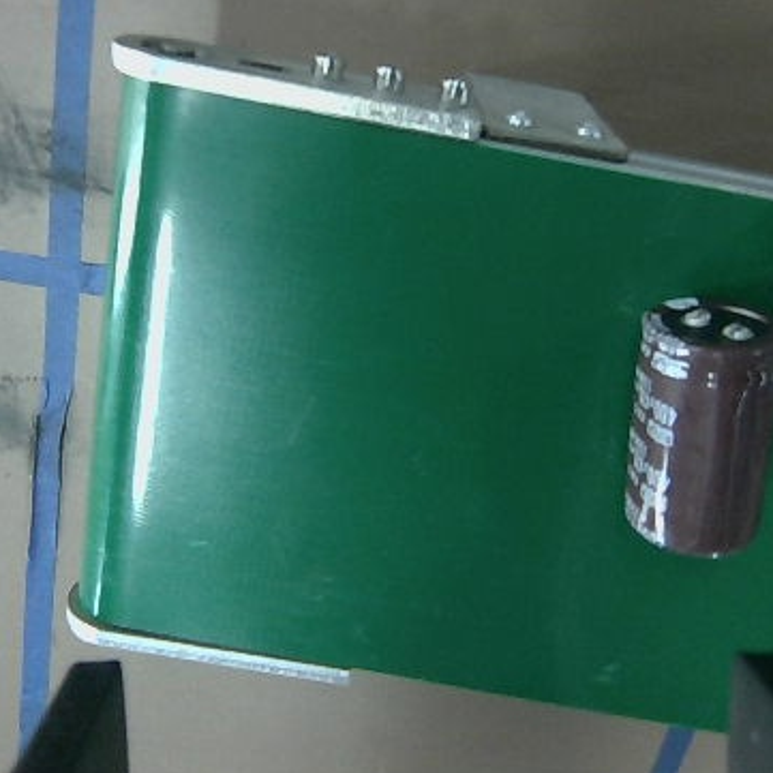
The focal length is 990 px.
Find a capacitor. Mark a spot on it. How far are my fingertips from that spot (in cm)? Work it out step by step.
Where the fingertips would meet: at (418, 680), depth ≈ 16.0 cm
Capacitor: at (709, 362), depth ≈ 20.9 cm
Forward = object depth - fingertip depth = 20.9 - 16.0 = 4.9 cm
Right of the fingertips ≈ 6.5 cm
Down from the fingertips ≈ -4.9 cm
Straight-line distance = sqrt(forward^2 + right^2 + down^2) = sqrt(4.9^2 + 6.5^2 + (-4.9)^2) = 9.5 cm
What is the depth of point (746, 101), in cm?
27.9
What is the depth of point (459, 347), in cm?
23.7
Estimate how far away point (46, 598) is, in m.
0.359
